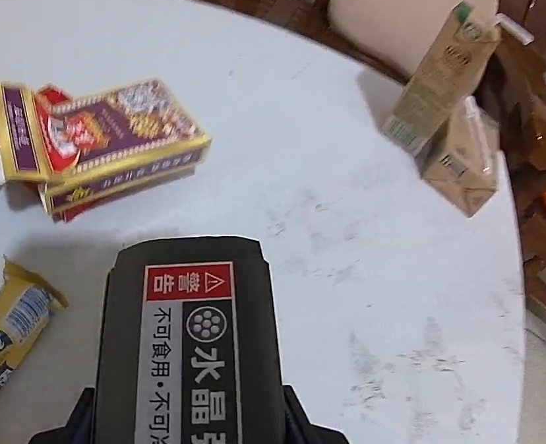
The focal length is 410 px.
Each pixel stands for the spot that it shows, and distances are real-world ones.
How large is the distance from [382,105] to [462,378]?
9.75 inches

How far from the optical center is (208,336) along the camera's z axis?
103 millimetres

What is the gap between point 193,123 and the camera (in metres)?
0.206

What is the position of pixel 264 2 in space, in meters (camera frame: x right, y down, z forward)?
(0.005, -0.595, 0.987)

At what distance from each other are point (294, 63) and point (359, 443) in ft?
1.032

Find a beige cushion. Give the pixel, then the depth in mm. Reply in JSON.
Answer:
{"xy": [408, 0], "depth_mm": 858}

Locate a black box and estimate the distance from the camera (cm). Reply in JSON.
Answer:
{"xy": [190, 382], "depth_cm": 9.4}

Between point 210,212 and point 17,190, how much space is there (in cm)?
11.3

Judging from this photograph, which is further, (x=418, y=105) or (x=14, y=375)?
(x=418, y=105)

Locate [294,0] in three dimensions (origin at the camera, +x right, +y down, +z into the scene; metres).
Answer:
(0.091, -0.640, 1.049)

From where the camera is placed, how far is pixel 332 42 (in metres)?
0.946

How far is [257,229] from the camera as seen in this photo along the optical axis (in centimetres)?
23.2

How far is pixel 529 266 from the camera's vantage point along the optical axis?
0.920m

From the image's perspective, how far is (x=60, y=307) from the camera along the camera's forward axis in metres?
0.167

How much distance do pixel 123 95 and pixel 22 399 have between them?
16.4cm

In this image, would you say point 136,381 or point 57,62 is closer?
point 136,381

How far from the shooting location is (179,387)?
0.306 ft

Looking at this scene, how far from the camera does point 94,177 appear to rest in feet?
0.562

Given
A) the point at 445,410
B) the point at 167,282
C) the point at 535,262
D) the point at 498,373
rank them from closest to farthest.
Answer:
the point at 167,282 < the point at 445,410 < the point at 498,373 < the point at 535,262
